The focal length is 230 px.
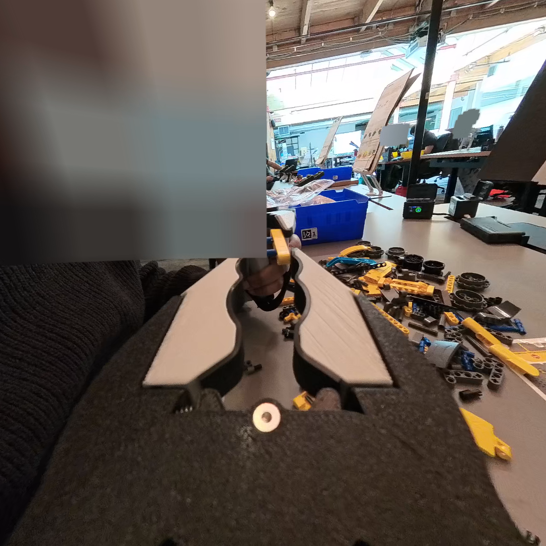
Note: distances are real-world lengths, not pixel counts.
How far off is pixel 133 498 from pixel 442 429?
6.6 centimetres

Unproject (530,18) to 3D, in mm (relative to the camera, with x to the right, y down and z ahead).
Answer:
(4770, -4707, 4243)

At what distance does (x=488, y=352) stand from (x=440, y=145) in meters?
4.471

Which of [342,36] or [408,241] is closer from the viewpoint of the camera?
[408,241]

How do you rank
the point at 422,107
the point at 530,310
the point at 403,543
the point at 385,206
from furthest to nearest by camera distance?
the point at 422,107 → the point at 385,206 → the point at 530,310 → the point at 403,543

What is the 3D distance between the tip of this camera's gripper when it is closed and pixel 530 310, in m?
0.352

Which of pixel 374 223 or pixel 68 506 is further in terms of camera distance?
pixel 374 223

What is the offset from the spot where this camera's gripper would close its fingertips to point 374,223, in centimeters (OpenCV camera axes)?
(30.8, -13.5, 54.2)

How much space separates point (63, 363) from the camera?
0.183 metres

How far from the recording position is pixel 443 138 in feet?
11.148

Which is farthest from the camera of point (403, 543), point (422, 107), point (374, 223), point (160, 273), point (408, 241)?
point (422, 107)

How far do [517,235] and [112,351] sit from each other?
70.0 centimetres

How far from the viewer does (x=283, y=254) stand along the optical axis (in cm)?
14.4

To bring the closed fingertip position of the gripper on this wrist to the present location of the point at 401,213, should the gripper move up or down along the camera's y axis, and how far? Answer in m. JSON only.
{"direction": "up", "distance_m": 0.185}

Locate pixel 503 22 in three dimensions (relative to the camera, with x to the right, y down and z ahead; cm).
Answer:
(440.4, -478.4, 437.1)

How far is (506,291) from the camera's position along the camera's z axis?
326mm

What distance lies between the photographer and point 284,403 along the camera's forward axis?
218 millimetres

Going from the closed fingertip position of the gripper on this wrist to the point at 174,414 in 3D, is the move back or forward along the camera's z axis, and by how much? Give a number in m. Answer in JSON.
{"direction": "back", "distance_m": 0.099}

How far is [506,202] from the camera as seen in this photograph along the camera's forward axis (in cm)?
243.8

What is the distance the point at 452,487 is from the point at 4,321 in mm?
253

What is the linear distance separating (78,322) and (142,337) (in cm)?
18.5

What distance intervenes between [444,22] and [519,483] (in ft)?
24.686

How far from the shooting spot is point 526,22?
4253 millimetres

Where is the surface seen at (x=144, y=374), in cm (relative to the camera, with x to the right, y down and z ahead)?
(-3.7, 2.9, 6.5)

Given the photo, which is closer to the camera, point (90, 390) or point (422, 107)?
point (90, 390)

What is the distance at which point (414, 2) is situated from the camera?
4.427 metres
